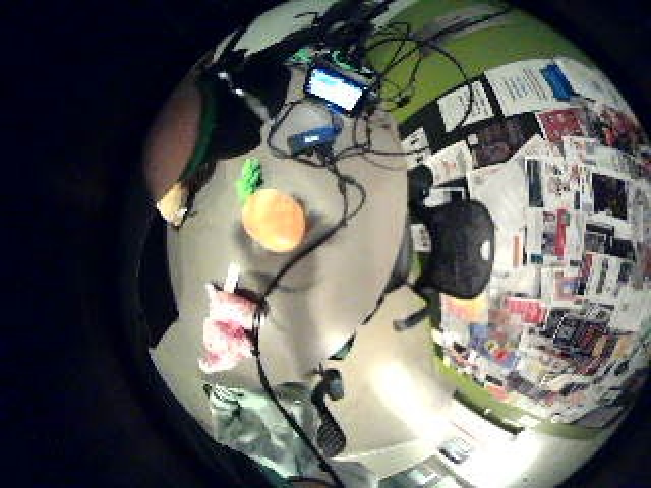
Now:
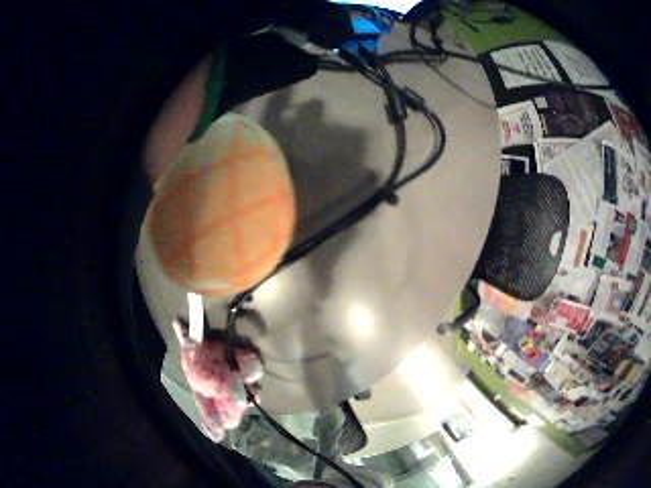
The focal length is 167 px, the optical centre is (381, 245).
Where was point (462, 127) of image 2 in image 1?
[378, 187]
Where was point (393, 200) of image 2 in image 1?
[339, 228]
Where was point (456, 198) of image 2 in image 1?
[374, 225]
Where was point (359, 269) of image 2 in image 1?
[325, 260]
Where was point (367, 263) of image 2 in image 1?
[329, 257]
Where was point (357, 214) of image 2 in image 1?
[324, 234]
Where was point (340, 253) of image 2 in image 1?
[317, 252]
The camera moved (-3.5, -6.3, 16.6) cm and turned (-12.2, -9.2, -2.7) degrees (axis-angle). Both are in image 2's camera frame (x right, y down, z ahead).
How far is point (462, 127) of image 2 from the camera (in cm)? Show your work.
In image 1: (378, 187)
Lens distortion: too large to triangulate
Depth ≈ 13.7 cm
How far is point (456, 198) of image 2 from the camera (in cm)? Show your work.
In image 1: (374, 225)
Lens distortion: too large to triangulate
Depth ≈ 15.9 cm
